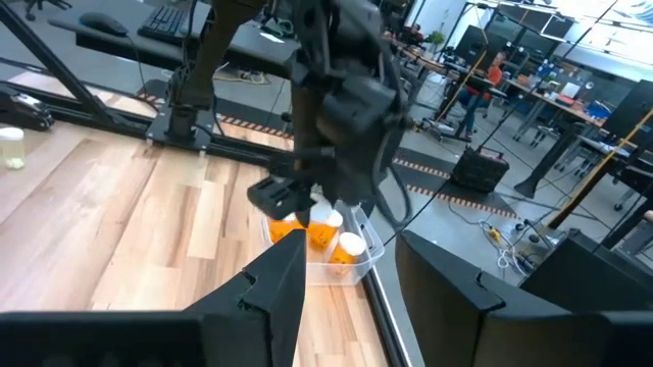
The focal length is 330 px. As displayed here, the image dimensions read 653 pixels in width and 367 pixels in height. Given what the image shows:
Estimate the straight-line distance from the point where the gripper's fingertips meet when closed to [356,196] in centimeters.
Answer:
25.5

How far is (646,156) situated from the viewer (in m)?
2.30

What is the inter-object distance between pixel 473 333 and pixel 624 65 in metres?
6.35

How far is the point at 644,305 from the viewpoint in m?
1.62

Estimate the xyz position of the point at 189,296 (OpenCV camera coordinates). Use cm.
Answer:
(-18.0, 14.8, 44.1)

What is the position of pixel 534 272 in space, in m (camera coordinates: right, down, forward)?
(1.332, 0.551, 2.076)

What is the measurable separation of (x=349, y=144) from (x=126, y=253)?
1.203ft

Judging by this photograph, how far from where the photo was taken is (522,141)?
559.9 cm

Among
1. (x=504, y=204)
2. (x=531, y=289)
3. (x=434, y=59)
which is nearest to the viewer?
(x=531, y=289)

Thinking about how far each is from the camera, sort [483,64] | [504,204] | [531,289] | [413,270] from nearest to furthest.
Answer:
[413,270], [531,289], [504,204], [483,64]

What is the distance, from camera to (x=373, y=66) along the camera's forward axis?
1.065 feet

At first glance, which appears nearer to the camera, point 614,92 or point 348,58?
point 348,58

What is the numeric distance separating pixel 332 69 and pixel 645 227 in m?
3.31

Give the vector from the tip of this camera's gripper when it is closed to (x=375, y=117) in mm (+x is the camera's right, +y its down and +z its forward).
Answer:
(34, -77, 173)

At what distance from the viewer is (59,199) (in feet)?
1.61

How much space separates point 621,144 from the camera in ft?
7.72

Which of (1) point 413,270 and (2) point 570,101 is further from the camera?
(2) point 570,101

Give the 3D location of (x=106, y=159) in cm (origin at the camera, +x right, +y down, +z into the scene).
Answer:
(-39.8, -4.8, 60.1)

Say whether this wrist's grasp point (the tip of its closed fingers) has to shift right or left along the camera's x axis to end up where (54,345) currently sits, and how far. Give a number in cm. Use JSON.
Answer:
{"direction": "left", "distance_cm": 3.9}

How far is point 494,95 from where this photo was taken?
14.475 ft

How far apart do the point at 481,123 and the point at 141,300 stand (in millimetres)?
5384

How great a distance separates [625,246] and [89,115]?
346.8cm

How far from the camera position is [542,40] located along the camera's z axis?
15.417 feet

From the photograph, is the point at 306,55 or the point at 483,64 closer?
the point at 306,55

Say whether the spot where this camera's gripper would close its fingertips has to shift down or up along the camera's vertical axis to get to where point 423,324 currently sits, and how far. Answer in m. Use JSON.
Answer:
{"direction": "down", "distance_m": 0.017}

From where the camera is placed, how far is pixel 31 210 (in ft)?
1.50

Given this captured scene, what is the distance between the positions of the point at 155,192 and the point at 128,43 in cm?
62.4
